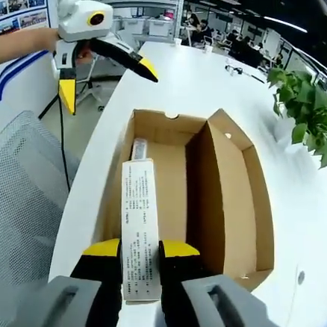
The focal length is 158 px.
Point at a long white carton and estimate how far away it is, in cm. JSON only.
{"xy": [139, 226], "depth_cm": 11.0}
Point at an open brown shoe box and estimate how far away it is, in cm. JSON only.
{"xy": [239, 196], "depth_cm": 24.0}
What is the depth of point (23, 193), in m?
0.22
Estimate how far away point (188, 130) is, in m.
0.31
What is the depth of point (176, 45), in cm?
97.5
